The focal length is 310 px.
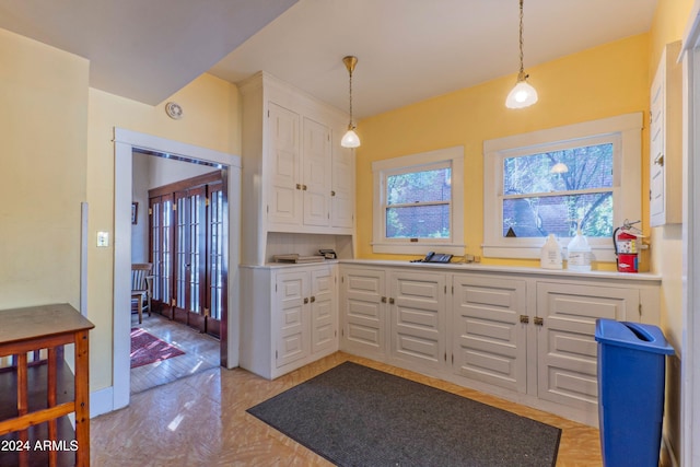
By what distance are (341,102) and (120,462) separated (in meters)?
3.52

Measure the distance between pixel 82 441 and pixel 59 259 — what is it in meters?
1.08

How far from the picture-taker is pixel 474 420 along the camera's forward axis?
2.23m

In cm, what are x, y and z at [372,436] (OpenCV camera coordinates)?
(15, 133, 204)

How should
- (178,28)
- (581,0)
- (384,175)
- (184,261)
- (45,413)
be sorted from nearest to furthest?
1. (45,413)
2. (178,28)
3. (581,0)
4. (384,175)
5. (184,261)

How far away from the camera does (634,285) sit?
6.79 feet

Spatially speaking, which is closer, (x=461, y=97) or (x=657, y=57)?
(x=657, y=57)

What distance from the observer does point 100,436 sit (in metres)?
2.02

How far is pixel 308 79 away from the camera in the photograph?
9.96 feet

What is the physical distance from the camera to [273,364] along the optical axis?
2881 mm

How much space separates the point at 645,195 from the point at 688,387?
155 centimetres

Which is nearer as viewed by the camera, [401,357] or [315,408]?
[315,408]

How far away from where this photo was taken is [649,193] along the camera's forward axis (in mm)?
2307

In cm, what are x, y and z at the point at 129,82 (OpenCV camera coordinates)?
(-154, -105, 219)

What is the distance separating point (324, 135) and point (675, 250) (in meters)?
3.05

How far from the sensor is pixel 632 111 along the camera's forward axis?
7.79 ft

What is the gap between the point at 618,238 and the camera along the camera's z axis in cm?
232

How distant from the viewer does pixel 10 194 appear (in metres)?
1.68

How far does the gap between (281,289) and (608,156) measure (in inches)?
118

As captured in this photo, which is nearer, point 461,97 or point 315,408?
point 315,408

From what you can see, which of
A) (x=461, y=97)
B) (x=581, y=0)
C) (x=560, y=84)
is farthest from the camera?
(x=461, y=97)

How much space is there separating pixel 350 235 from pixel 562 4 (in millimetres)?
2826

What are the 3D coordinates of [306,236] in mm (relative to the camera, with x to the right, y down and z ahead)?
(-518, 39, 3758)
